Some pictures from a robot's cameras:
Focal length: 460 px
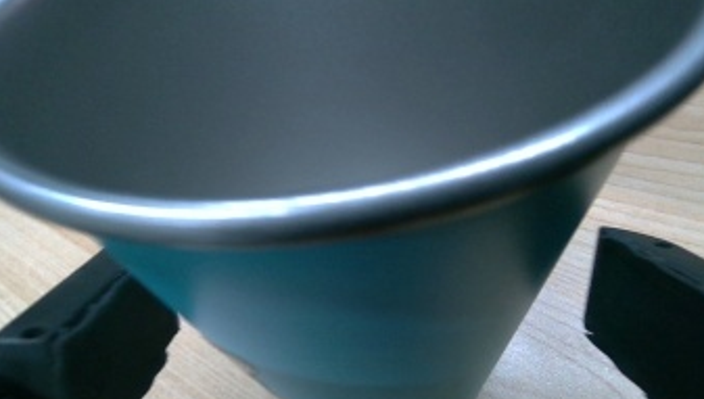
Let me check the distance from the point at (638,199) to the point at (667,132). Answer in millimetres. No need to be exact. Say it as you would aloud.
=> Forty-three millimetres.
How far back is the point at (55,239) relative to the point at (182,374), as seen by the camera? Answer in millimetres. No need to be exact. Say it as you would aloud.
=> Forty-seven millimetres.
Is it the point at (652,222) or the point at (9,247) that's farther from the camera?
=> The point at (9,247).
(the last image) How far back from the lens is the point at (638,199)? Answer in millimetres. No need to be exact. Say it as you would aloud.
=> One hundred seventy-two millimetres.
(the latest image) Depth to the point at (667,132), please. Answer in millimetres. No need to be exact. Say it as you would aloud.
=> One hundred ninety-four millimetres.
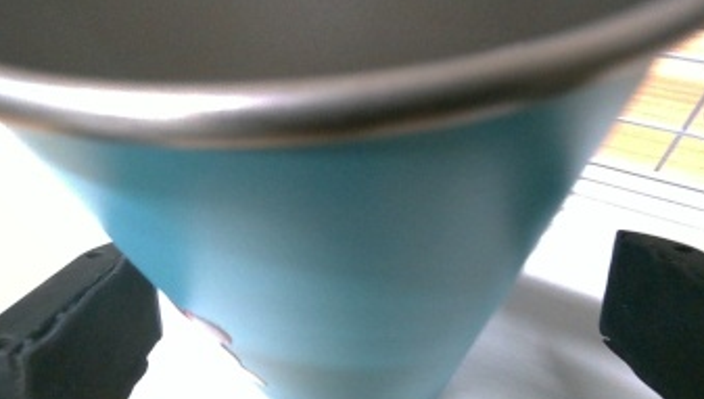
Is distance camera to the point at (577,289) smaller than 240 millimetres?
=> Yep.
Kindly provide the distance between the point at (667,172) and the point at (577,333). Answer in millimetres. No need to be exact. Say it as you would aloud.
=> Ninety-eight millimetres.
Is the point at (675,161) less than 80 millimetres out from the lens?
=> Nope.
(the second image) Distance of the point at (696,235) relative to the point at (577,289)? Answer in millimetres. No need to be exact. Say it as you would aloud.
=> Fifty-six millimetres.
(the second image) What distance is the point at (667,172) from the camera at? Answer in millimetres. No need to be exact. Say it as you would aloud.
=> One hundred ninety-five millimetres.
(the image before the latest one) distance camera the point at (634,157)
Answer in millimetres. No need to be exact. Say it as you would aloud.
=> One hundred eighty-six millimetres.
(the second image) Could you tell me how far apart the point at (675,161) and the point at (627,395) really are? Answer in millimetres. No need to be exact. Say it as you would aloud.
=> One hundred eighteen millimetres.
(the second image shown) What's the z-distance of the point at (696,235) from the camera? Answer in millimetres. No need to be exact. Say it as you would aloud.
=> One hundred sixty-seven millimetres.
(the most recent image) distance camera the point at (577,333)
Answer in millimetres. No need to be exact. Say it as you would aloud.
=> One hundred forty-two millimetres.
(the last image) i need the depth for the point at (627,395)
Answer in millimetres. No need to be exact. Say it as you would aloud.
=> One hundred twenty-nine millimetres.
